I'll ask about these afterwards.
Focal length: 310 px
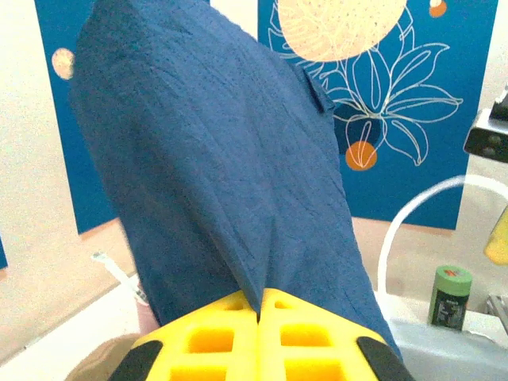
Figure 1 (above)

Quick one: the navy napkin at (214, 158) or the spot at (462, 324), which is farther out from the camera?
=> spot at (462, 324)
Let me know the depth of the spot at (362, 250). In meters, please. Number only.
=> 0.683
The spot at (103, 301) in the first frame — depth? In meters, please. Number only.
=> 0.606
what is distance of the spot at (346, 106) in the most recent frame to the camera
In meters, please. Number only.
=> 0.625
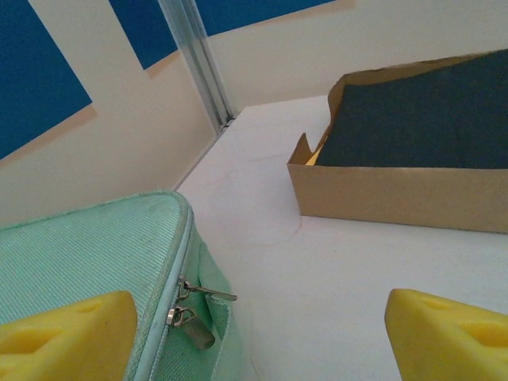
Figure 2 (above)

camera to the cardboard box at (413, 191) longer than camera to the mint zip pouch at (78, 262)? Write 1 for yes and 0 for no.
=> 1
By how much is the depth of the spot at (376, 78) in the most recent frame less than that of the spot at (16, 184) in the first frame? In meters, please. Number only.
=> 0.102
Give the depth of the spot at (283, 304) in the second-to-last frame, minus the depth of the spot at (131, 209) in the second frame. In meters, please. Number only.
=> -0.132
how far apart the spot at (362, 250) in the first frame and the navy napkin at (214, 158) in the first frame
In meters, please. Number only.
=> 0.664
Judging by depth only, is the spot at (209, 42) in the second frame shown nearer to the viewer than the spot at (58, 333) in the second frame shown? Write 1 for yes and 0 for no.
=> 0
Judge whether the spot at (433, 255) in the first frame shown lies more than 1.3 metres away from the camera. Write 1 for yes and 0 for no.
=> 0
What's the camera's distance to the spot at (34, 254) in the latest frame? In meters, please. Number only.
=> 0.208
